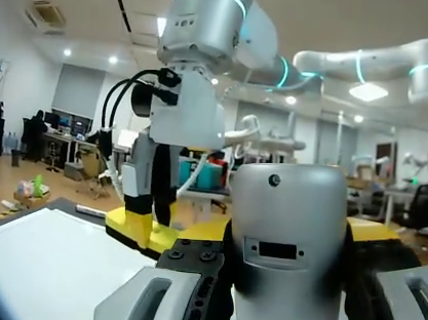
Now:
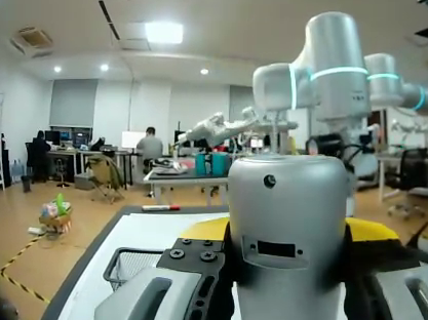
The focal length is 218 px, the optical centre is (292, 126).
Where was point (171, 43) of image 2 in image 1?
hidden
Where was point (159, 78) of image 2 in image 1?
hidden
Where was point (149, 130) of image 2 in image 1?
hidden
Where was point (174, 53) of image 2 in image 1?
hidden
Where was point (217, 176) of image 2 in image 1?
[201, 191]
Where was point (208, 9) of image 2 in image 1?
hidden
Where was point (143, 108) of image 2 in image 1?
hidden
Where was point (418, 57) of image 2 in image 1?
out of view
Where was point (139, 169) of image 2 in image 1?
hidden
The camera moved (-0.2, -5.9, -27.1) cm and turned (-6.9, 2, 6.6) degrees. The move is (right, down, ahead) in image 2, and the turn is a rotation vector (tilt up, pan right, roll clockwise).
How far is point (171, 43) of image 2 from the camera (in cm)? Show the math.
Match in image 1: hidden, so can't triangulate
Depth ≈ 309.2 cm
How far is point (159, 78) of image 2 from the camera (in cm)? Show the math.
Match in image 1: hidden, so can't triangulate
Depth ≈ 423.7 cm
